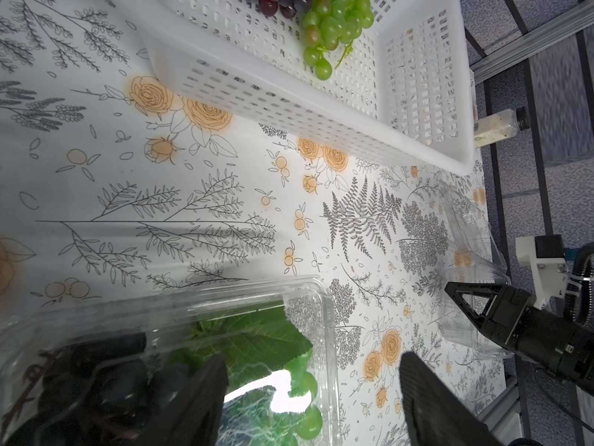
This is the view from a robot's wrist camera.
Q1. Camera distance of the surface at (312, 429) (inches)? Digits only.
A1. 6.3

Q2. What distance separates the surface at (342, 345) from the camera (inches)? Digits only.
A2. 10.7

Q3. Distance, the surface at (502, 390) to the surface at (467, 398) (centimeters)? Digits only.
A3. 17.1

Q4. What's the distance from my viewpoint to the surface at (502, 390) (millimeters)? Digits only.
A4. 505

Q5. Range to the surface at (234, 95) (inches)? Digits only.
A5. 6.9

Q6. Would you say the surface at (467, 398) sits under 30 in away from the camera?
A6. yep

